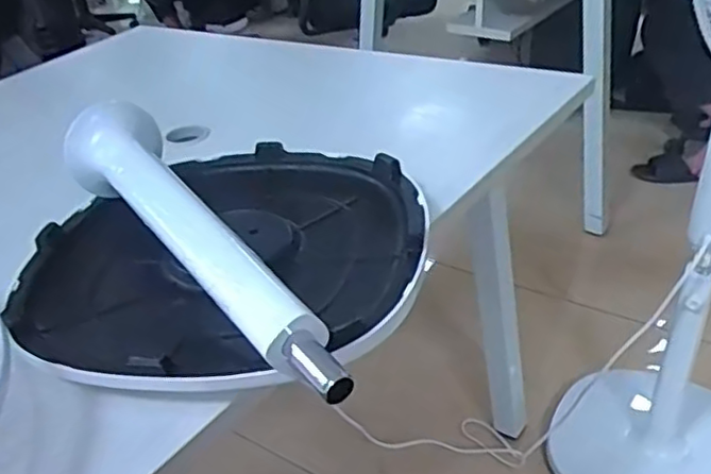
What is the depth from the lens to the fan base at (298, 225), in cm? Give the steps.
Edge pixels: (3, 322), (428, 219)
Physical size across the line of sight ~ 42.4 cm
Apparent size = sqrt((428 - 3)**2 + (322 - 219)**2) = 437 px
Focal length ~ 710 px
Depth = focal length * physical size / apparent size = 710 * 42.4 / 437 = 68.9 cm
